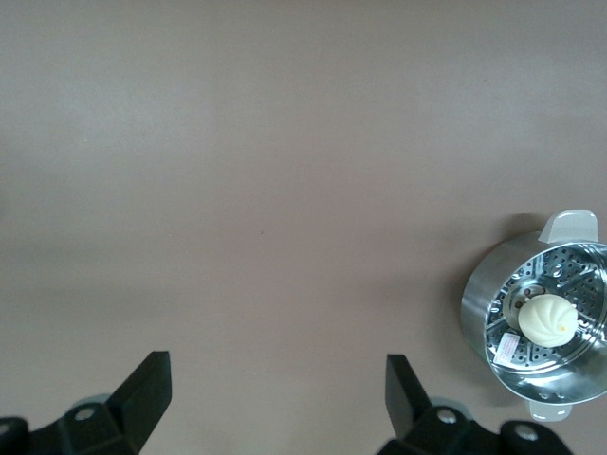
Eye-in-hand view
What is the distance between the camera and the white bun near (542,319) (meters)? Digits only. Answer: 0.537
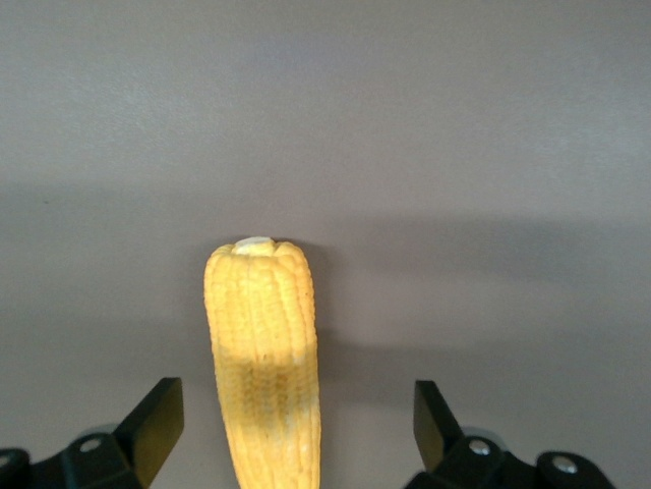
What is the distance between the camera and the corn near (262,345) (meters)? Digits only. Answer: 0.172
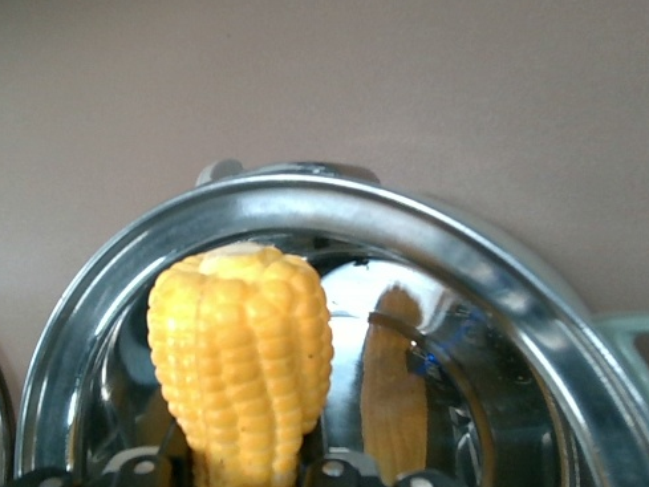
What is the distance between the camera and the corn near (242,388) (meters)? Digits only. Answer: 0.118
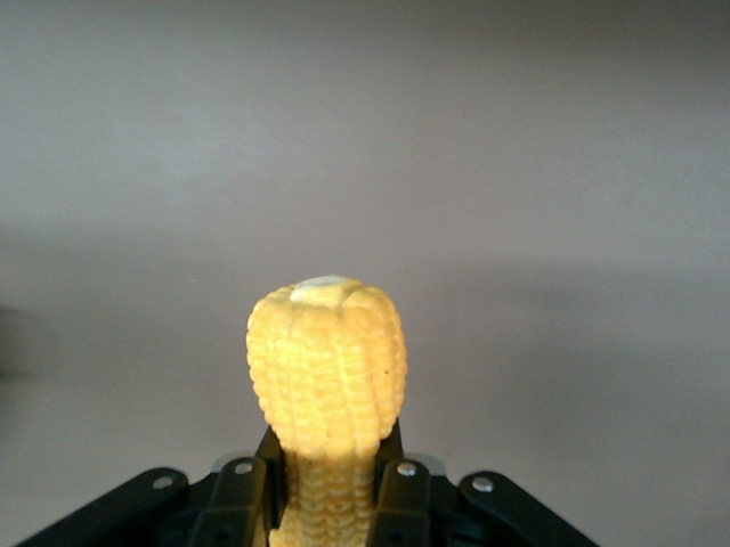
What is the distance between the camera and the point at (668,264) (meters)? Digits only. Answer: 0.361
